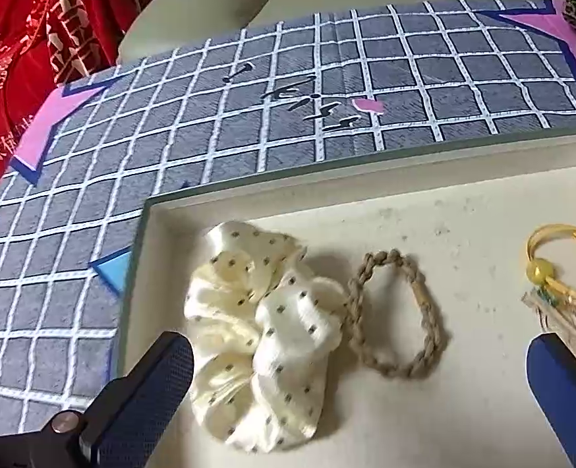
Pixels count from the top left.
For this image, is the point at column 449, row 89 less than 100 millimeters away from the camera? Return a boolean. False
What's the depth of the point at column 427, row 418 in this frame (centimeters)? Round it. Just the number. 15
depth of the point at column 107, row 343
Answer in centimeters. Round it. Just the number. 22
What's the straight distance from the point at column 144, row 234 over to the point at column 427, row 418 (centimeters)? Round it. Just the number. 17
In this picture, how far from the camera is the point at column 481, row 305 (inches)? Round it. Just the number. 7
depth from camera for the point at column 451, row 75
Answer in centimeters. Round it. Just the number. 28
